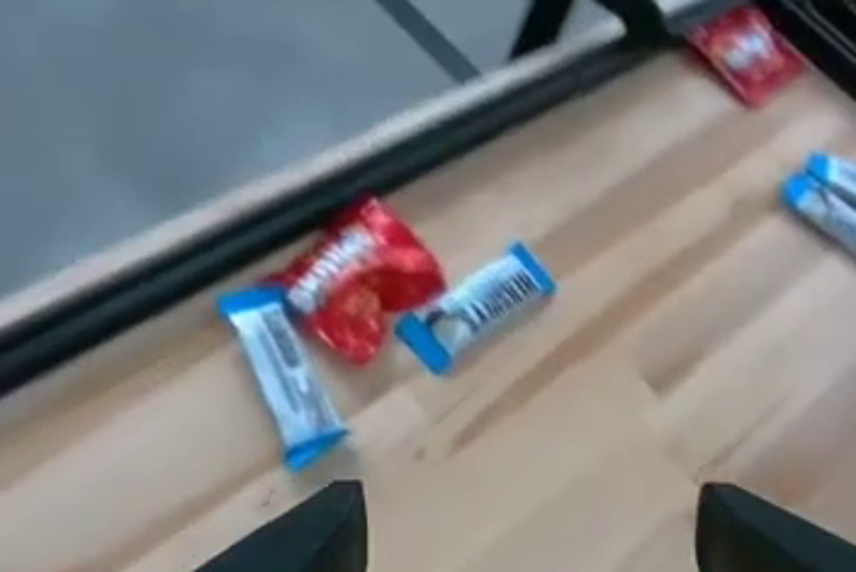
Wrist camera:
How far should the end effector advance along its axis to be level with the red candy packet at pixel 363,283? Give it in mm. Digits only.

292

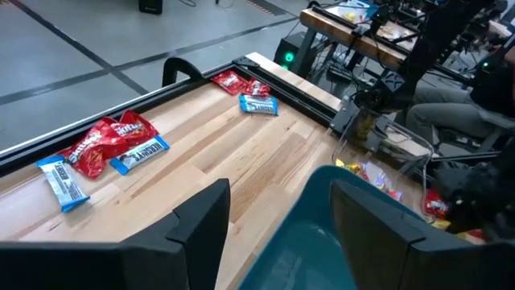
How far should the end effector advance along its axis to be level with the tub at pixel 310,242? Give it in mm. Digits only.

232

